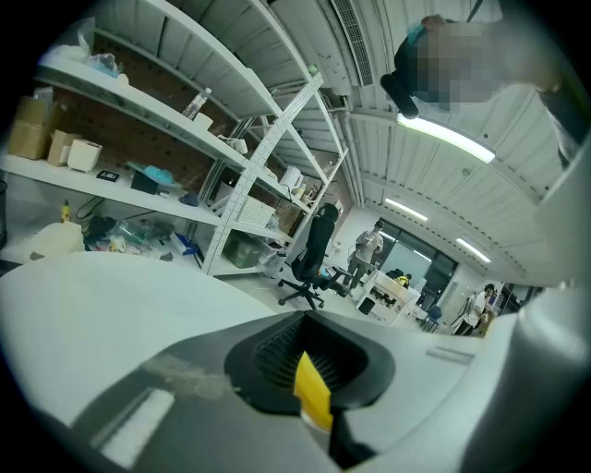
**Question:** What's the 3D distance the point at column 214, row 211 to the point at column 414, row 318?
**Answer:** It's about 5.68 m.

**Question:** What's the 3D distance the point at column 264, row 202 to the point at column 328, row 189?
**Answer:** It's about 1.77 m.

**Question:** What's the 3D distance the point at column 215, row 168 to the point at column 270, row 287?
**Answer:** It's about 1.34 m.

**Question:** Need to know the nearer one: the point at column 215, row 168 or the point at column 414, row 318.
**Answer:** The point at column 215, row 168 is in front.

